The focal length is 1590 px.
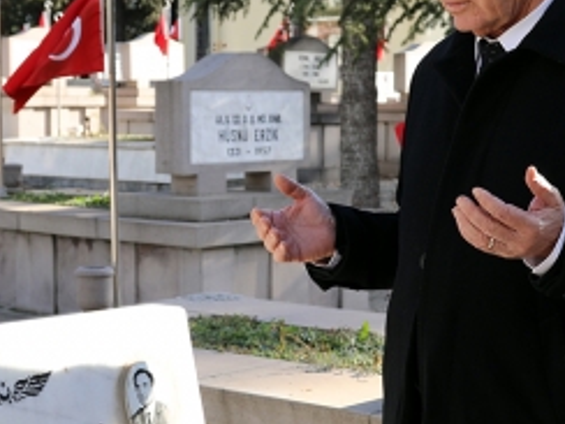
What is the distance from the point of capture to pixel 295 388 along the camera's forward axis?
179 inches

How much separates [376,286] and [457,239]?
1.57ft

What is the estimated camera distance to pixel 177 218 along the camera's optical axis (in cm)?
1043

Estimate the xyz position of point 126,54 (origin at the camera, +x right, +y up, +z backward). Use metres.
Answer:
(-2.39, 2.41, -24.51)

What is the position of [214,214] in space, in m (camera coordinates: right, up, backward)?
(-0.44, -0.02, -10.41)

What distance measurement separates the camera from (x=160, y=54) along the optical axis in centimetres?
2436

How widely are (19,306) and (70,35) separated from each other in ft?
9.16

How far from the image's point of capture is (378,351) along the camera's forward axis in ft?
16.9

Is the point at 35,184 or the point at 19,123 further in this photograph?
the point at 19,123

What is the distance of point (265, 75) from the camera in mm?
10808

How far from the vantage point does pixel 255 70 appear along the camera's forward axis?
35.2ft

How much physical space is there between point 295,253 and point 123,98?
20934 millimetres

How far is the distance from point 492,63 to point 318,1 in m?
11.1

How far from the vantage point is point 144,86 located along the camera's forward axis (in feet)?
86.2

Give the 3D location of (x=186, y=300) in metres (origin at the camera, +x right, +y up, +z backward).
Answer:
(-0.39, -0.36, -6.49)

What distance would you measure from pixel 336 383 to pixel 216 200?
19.2ft

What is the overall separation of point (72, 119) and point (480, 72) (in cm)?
2163

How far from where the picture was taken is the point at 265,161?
10.8m

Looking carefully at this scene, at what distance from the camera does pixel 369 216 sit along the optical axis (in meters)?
2.80
